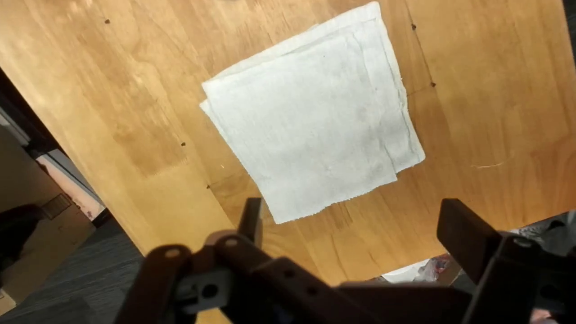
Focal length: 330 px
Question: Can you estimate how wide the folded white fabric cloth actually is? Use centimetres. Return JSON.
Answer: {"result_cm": 21.9}

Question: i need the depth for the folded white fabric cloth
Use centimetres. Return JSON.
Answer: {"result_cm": 40.0}

